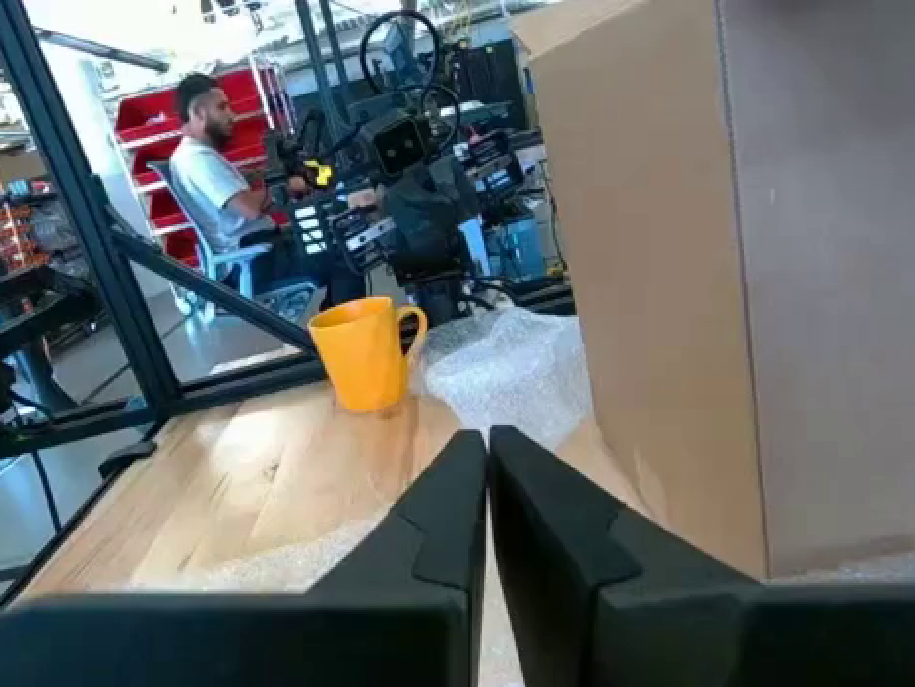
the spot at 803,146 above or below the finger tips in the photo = above
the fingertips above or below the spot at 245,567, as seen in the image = above
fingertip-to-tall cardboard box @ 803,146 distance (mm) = 138
